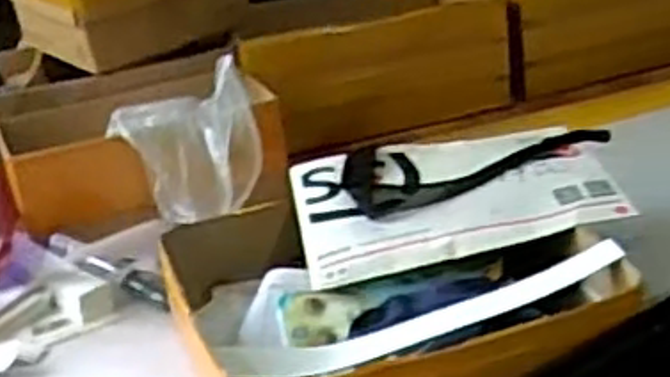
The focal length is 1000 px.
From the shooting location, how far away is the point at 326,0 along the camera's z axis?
1538mm

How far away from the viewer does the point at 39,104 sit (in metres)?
1.303

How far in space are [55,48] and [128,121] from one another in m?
0.304

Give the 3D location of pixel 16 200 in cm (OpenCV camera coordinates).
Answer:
(-35.3, 1.4, 116.5)

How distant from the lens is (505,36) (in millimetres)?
1487

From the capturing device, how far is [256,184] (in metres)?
1.202

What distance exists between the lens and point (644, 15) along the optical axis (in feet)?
4.995

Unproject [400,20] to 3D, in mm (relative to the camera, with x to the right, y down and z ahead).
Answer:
(96, -244, 1453)

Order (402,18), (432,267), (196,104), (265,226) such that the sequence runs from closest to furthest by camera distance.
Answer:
(432,267), (265,226), (196,104), (402,18)

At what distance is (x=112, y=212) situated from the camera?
1.192 m

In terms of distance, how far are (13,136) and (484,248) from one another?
650 millimetres

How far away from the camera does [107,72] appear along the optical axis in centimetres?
133.9

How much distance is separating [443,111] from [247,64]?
31.0cm

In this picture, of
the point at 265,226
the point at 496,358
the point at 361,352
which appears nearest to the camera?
the point at 496,358

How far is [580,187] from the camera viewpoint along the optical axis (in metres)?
0.967

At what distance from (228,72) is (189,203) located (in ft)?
0.511

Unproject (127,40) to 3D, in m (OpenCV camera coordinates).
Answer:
(-0.268, -0.193, 1.349)

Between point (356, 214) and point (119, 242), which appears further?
point (119, 242)

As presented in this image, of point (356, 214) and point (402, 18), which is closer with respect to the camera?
point (356, 214)

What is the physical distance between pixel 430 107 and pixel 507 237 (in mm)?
596

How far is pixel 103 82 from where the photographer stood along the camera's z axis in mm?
1339

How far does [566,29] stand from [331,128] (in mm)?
393
